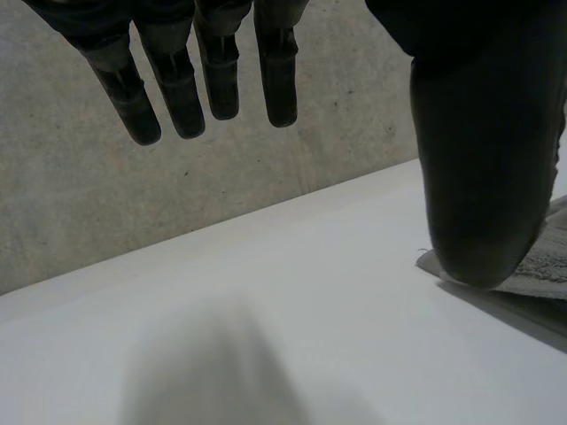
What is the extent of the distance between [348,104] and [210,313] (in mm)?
512

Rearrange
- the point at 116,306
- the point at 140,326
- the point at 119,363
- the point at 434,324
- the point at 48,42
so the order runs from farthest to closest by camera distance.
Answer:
1. the point at 48,42
2. the point at 116,306
3. the point at 140,326
4. the point at 119,363
5. the point at 434,324

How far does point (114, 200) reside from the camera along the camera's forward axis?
565mm

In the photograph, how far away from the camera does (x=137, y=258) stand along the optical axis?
21.45 inches

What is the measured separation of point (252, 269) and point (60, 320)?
22.4 cm

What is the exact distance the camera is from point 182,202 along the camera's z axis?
60.3cm

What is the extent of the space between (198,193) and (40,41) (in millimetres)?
313

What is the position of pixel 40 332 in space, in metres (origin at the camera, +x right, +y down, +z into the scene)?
(-0.265, 0.127, 0.374)

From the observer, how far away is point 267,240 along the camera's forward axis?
0.47 meters

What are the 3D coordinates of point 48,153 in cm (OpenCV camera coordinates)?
(-35.8, -9.4, 52.2)

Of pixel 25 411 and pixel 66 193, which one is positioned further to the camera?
pixel 66 193

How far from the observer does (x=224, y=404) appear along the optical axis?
21.3 centimetres

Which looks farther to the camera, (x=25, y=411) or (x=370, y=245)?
(x=370, y=245)

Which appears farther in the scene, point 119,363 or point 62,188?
point 62,188

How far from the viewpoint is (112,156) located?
553 mm

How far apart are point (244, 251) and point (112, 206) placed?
25.9 centimetres

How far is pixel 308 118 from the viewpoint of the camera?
65.7 centimetres

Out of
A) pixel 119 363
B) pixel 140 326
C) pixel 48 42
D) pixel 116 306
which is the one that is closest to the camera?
pixel 119 363

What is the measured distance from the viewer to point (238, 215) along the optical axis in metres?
0.64

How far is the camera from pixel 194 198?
23.99 inches

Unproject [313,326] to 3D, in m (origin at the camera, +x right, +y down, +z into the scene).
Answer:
(0.022, 0.084, 0.263)

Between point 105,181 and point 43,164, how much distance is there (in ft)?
0.29

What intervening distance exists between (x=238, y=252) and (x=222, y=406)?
0.835 ft
